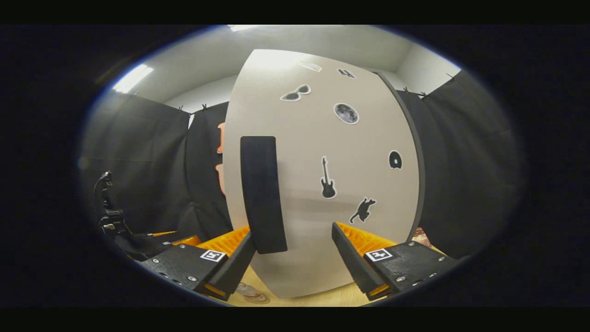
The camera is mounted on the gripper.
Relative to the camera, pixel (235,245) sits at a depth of 0.096 meters.
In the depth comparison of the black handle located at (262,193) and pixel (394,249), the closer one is pixel (394,249).
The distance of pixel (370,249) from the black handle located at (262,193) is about 0.106 meters.
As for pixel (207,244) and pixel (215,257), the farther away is pixel (207,244).
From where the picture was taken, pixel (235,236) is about 0.112 meters away.
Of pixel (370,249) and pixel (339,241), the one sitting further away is pixel (339,241).
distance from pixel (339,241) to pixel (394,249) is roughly 0.065 meters
